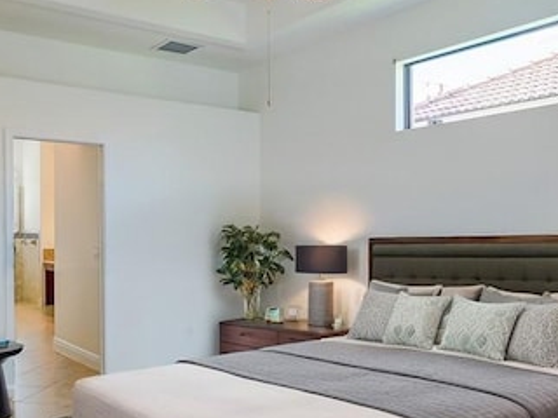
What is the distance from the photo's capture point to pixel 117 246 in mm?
5504

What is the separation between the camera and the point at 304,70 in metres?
5.99

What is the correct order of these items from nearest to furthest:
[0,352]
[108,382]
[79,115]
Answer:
[108,382], [0,352], [79,115]

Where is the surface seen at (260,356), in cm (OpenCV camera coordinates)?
(-11, 87, 362)

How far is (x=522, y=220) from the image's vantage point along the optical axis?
4236mm

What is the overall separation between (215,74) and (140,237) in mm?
2089

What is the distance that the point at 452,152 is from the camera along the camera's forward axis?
15.3 feet

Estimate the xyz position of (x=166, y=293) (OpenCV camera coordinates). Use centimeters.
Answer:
(-108, 81, 581)

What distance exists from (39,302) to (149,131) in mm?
6308

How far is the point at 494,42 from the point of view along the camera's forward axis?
4.57m

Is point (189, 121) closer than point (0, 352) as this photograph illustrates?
No

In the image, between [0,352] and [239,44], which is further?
[239,44]

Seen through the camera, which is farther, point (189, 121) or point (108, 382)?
point (189, 121)

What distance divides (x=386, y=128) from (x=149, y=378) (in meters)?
3.06

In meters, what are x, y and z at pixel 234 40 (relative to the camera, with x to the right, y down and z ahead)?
(-0.41, -1.55, 5.68)

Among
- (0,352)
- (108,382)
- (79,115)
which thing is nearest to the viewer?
(108,382)

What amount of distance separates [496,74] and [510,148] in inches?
24.5

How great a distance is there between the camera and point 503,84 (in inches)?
177

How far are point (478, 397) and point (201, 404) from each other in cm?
118

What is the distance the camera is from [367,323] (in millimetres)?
4259

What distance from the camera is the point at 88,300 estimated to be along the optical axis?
6225 mm

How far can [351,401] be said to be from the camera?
2.60 metres

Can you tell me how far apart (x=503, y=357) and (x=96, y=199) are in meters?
3.89
